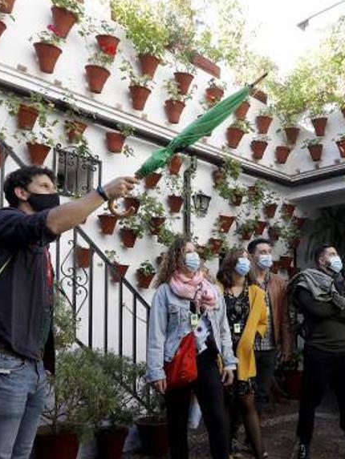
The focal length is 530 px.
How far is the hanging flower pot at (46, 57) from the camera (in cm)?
562.5
